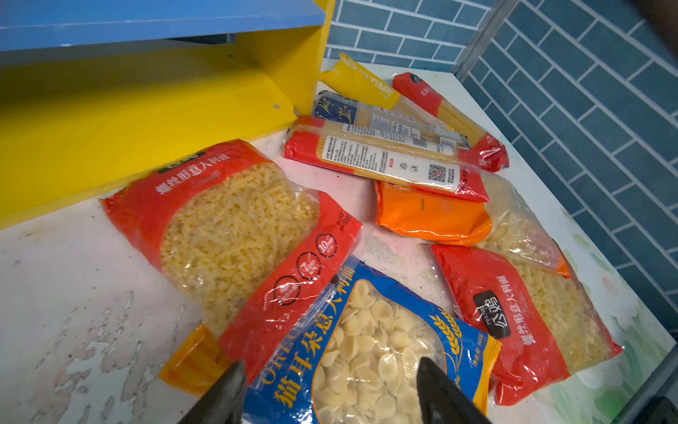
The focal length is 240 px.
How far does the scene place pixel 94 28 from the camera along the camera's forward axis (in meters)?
0.167

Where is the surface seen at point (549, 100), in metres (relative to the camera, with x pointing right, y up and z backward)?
(0.507, 0.284, -0.549)

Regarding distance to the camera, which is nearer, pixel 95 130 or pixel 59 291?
pixel 59 291

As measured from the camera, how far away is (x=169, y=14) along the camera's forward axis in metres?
0.193

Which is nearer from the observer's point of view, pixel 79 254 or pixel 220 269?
pixel 220 269

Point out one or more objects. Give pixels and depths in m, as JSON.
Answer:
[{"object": "red spaghetti pack", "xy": [385, 158], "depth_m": 0.330}, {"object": "blue shell-pasta bag", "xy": [370, 330], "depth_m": 0.223}]

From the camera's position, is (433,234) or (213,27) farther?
(433,234)

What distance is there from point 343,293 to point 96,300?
0.220 meters

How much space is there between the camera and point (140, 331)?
8.22 inches

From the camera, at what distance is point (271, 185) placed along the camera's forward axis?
0.254 meters

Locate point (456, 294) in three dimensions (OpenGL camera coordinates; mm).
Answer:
(160, -74, -299)

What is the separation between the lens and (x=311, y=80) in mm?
341

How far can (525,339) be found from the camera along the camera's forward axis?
0.873ft

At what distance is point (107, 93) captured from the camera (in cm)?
30.2

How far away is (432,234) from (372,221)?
0.265 feet

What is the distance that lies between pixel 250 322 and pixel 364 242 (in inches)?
7.16

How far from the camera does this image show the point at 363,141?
33.7 cm

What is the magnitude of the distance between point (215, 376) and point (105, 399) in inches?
3.48
